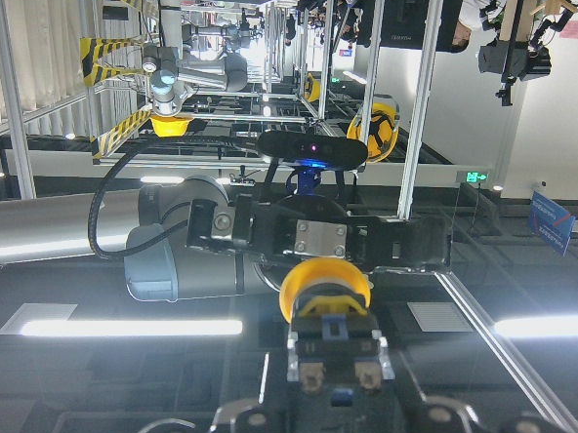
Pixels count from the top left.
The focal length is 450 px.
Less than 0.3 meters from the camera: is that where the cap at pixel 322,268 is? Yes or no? yes
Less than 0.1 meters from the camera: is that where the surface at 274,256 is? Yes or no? no
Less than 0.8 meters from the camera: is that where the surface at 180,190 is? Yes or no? yes
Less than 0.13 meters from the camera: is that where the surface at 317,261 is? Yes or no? no
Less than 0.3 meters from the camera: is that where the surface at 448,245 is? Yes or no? yes
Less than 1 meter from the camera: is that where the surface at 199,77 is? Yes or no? no
